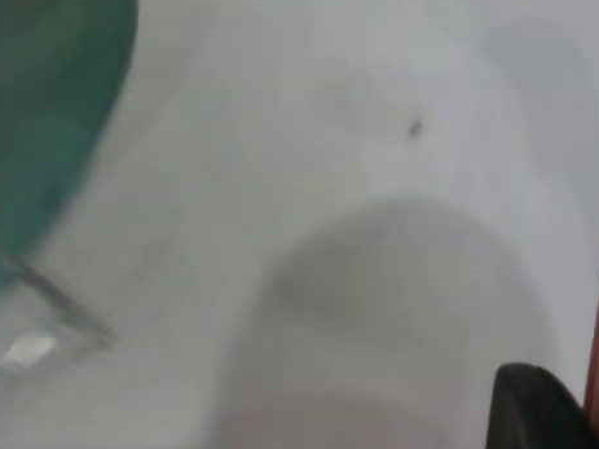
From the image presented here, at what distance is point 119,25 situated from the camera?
212 millimetres

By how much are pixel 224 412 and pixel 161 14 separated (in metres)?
0.106

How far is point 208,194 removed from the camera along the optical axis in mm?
202

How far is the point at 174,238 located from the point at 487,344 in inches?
3.27

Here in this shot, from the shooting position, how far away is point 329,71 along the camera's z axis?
0.706 ft

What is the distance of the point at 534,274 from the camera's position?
207 millimetres

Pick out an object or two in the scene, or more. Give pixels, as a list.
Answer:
- thin silver wire plate rack (5, 299)

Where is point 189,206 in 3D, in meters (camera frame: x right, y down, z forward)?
(-0.028, -0.005, 0.200)

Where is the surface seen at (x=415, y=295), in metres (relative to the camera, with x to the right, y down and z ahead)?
(0.030, 0.018, 0.202)

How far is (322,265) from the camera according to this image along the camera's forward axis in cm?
20.1

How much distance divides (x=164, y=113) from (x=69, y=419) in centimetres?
8.0

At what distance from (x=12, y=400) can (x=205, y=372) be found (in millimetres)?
45

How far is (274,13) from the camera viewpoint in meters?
0.217

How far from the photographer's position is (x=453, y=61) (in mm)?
221

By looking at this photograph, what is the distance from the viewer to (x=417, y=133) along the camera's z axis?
0.214m
